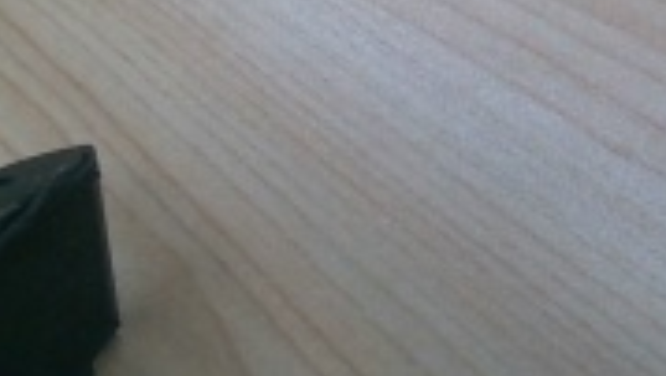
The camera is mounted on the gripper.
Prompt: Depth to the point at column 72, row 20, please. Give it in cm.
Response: The camera is 12.2 cm from the point at column 72, row 20.

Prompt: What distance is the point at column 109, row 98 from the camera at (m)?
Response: Depth: 0.117 m.

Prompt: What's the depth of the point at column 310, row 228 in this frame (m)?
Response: Depth: 0.107 m.

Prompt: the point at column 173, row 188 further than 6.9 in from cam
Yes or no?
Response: no

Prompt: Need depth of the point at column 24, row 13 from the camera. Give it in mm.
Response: Its depth is about 124 mm.

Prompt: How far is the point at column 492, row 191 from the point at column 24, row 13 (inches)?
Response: Just about 2.9 in.

